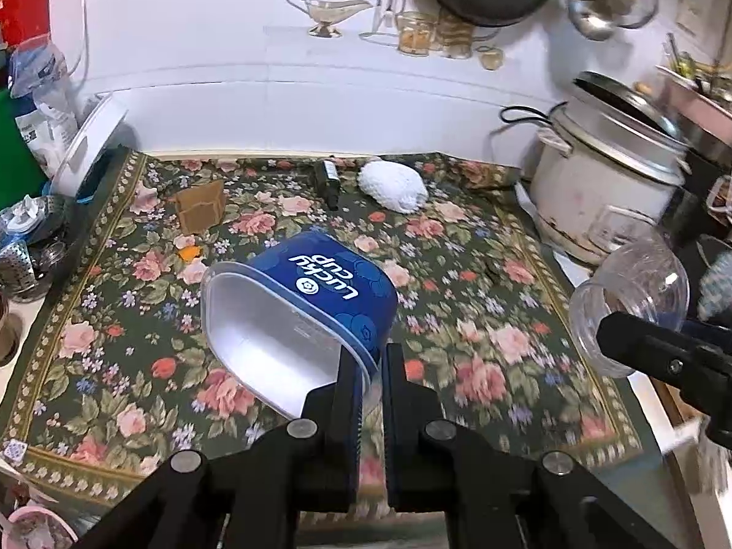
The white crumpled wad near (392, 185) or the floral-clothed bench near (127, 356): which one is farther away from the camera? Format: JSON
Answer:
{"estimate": "white crumpled wad"}
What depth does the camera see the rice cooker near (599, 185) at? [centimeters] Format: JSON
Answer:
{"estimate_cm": 47.1}
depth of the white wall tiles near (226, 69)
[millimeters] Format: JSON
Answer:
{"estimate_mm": 511}
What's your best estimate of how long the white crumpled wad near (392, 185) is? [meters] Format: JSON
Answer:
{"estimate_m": 0.115}
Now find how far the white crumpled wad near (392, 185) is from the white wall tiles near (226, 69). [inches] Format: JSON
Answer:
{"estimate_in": 13.0}
